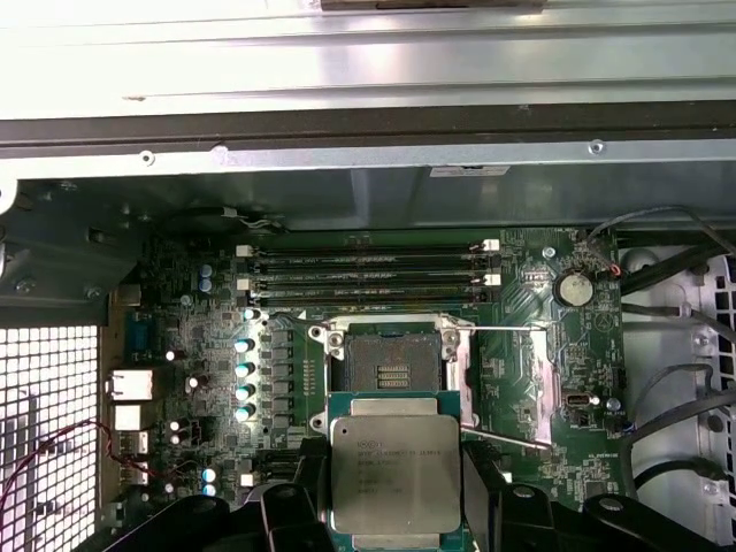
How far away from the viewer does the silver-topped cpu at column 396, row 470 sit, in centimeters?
About 14.7 cm from the camera.
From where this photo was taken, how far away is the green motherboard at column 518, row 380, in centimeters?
27.9 cm, roughly.
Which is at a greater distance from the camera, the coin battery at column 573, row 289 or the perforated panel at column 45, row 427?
The coin battery.
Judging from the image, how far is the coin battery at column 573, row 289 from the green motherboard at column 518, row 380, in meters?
Somewhere around 0.065 m.
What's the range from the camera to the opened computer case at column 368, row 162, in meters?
I'd say 0.138 m.
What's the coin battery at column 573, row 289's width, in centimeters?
Roughly 2.3 cm.
